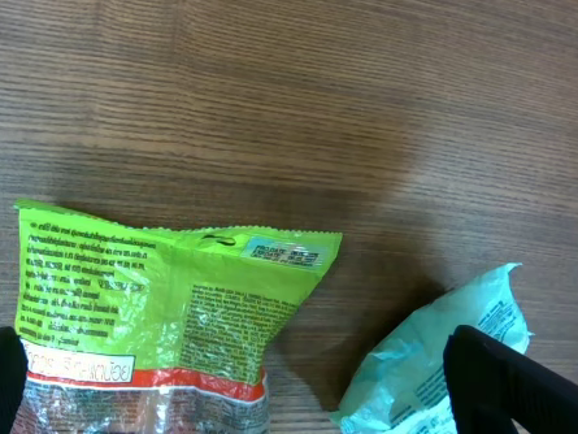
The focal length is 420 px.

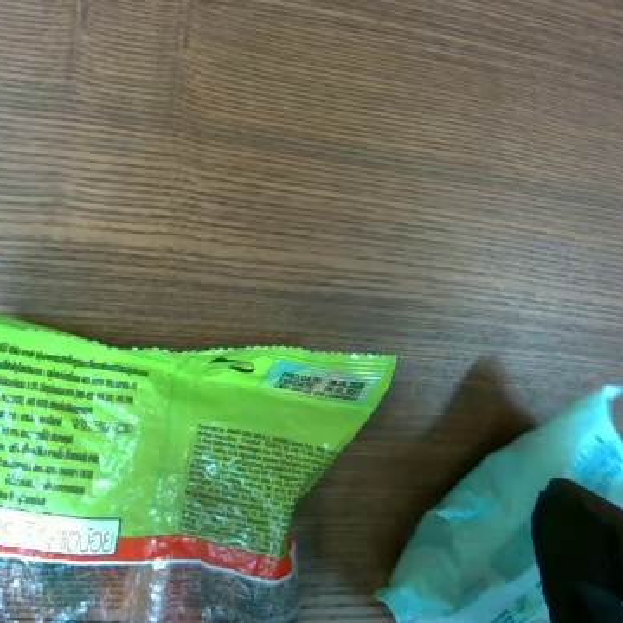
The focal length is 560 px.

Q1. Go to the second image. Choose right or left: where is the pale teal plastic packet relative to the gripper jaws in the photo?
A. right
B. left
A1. A

